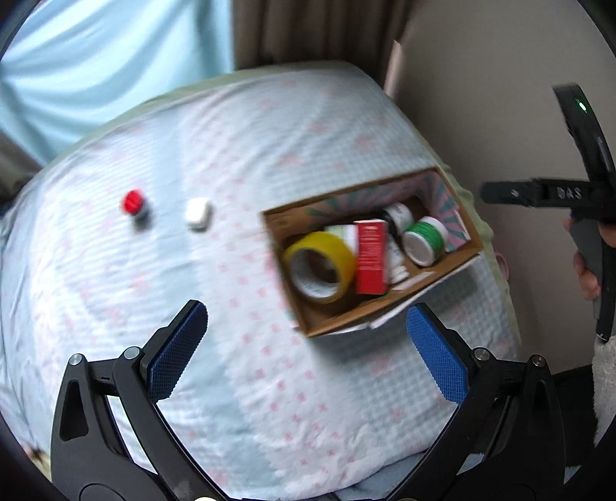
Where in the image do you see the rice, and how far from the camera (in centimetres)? I can't see the rice here.
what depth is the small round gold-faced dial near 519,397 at This image doesn't seem to have a small round gold-faced dial in it.
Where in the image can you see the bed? 231,366
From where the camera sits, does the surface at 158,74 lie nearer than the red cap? No.
